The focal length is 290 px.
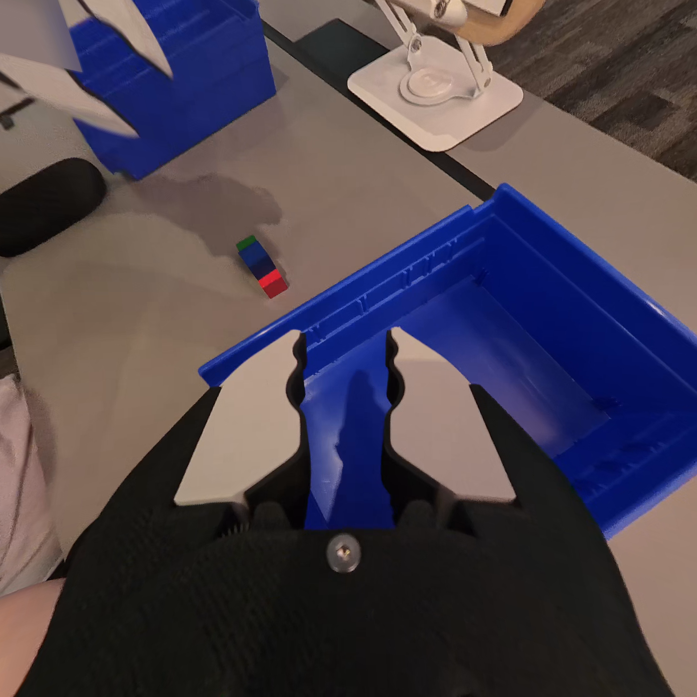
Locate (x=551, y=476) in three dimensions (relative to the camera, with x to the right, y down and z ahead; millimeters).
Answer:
(46, 29, 67)

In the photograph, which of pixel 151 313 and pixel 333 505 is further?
pixel 151 313

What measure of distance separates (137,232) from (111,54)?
31.9cm

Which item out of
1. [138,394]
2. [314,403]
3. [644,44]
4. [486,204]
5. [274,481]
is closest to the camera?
[274,481]

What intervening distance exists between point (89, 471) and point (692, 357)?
512mm

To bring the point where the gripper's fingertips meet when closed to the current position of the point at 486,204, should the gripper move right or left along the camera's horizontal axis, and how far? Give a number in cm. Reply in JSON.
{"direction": "right", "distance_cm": 11.4}

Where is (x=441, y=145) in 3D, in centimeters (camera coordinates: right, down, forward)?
(12.4, -26.9, 38.8)

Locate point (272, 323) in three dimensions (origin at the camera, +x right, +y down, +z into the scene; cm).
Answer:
(-5.6, -1.8, 21.7)

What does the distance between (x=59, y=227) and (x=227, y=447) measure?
569 mm

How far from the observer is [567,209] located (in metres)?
0.335

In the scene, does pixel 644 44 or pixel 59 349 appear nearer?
pixel 59 349

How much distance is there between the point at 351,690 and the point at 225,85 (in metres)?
0.602

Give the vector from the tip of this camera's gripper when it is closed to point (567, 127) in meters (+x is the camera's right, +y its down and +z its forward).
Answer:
(0.282, -0.277, 0.230)

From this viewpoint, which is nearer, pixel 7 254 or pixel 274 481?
pixel 274 481

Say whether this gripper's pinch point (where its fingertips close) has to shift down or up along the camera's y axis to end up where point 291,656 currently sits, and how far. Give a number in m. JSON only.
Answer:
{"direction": "down", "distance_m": 0.048}

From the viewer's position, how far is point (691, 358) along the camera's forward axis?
0.593ft

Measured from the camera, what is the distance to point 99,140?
38.6 centimetres

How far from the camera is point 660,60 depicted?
1.373m

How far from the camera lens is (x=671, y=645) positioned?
204mm

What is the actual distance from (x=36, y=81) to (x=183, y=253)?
0.227m

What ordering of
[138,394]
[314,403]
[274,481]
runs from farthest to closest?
[138,394] > [314,403] > [274,481]

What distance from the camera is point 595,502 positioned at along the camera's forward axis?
6.80 inches

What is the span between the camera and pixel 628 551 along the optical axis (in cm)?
22.5

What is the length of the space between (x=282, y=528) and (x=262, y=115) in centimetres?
58.6

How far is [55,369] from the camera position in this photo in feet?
1.158

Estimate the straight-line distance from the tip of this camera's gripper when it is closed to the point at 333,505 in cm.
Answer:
18.7

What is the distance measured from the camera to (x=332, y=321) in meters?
0.249
